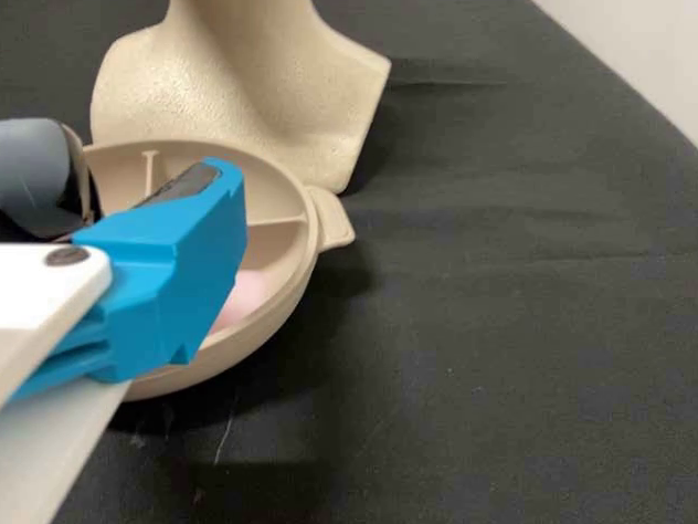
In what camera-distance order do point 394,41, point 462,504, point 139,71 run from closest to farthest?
point 462,504
point 139,71
point 394,41

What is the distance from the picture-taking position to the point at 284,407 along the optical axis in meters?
0.224

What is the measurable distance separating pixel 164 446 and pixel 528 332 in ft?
0.616

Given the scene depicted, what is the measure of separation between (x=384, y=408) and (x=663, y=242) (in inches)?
8.63

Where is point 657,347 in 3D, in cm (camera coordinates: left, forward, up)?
(-16.1, 25.0, -4.5)

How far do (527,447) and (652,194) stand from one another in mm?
234

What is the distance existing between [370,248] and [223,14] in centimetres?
17.5

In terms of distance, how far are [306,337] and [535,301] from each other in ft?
0.432

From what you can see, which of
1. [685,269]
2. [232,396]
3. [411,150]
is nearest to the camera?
[232,396]

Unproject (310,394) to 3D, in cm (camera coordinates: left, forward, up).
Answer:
(1.8, 22.9, -6.3)

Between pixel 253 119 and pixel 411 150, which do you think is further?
pixel 411 150

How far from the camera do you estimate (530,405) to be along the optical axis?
227mm

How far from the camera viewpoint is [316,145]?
327 mm

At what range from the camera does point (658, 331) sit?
258 millimetres

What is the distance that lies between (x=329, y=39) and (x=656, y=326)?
0.911ft

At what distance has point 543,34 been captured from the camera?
0.577 m

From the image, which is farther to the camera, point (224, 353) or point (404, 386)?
point (404, 386)

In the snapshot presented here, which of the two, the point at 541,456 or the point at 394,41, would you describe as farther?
the point at 394,41

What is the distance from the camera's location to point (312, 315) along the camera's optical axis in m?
0.263

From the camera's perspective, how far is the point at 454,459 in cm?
20.8

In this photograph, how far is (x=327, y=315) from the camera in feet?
0.865

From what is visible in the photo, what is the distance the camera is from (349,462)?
20.7cm

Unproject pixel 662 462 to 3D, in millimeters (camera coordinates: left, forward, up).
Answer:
(-136, 208, -87)
